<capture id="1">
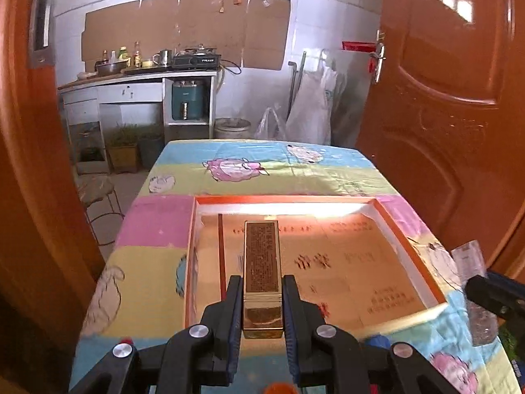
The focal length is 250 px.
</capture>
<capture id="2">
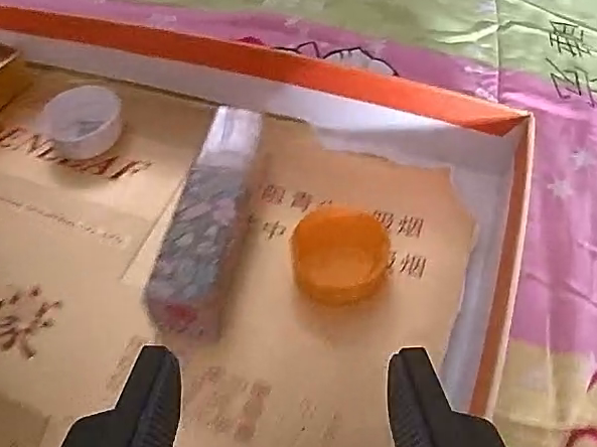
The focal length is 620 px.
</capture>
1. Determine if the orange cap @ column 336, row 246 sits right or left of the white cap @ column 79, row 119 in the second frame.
right
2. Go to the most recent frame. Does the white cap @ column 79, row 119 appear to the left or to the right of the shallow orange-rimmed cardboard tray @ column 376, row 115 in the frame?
left
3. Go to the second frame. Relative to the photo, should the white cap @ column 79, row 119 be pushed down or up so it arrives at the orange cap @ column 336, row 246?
down
